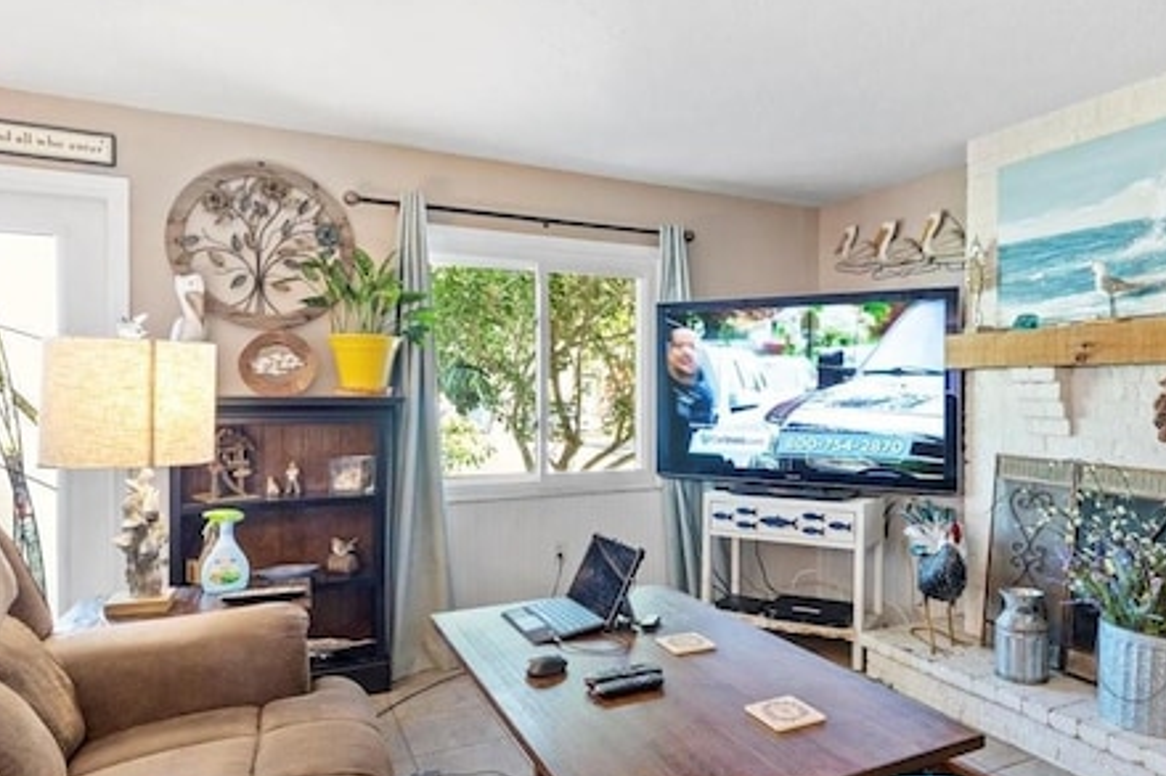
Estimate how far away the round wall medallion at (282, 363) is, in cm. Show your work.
Edge pixels: (237, 363), (318, 363)
Real span ≈ 31.9 cm
Span in pixels = 318 − 237 = 81 px
Focal length ≈ 790 px
Depth = focal length × real span / span in pixels = 790 × 31.9 / 81 = 311.1 cm
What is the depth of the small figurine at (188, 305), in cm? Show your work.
Edge pixels: (187, 273), (187, 342)
Real span ≈ 25.3 cm
Span in pixels = 342 − 273 = 69 px
Depth = focal length × real span / span in pixels = 790 × 25.3 / 69 = 289.7 cm
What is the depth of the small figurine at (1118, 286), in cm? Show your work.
Edge pixels: (1092, 262), (1137, 292)
Real span ≈ 17.9 cm
Span in pixels = √((1137 − 1092)² + (292 − 262)²) = 54 px
Depth = focal length × real span / span in pixels = 790 × 17.9 / 54 = 261.9 cm
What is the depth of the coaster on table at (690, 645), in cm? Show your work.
Edge pixels: (662, 648), (713, 641)
Real span ≈ 13.3 cm
Span in pixels = √((713 − 662)² + (648 − 641)²) = 51 px
Depth = focal length × real span / span in pixels = 790 × 13.3 / 51 = 206.0 cm
